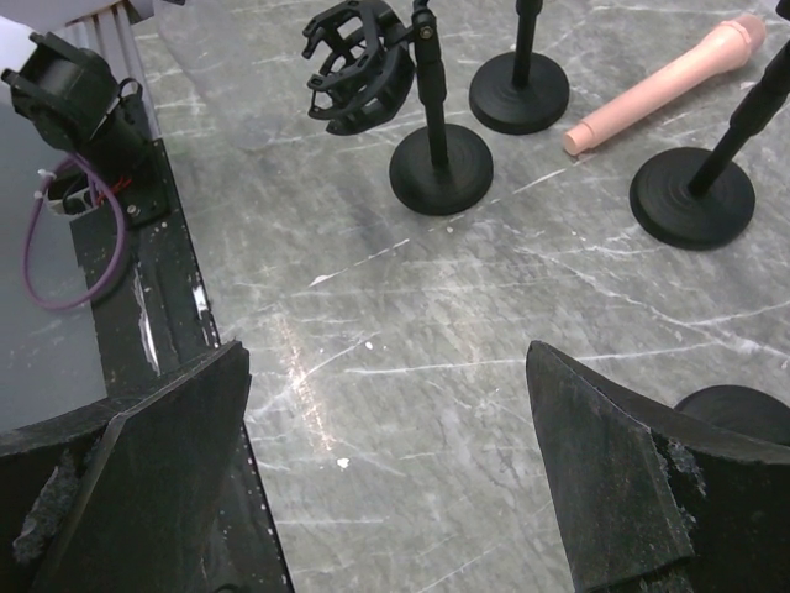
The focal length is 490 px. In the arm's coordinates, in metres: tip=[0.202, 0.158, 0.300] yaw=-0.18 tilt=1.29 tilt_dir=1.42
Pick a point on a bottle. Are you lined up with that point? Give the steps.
Bottle: pixel (199, 31)
Where the gripper would land if lowered vertically: (442, 450)
Error right in the picture ~ -0.202 m
Error up in the picture ~ 0.352 m
Picture right, in the arm's axes = (cos(yaw), sin(yaw)) = (cos(-0.18), sin(-0.18)) = (0.984, -0.179)
Picture up, in the arm's axes = (-sin(yaw), cos(yaw)) = (0.179, 0.984)
Move = error right * picture right + error up * picture up = -0.202 * (0.984, -0.179) + 0.352 * (0.179, 0.984) = (-0.136, 0.383) m
New position = tip + move = (0.202, 0.158) + (-0.136, 0.383) = (0.066, 0.541) m
Length of the move = sqrt((-0.136)**2 + 0.383**2) = 0.406 m
Lined up (within 0.02 m)? 0.406 >= 0.02, so no
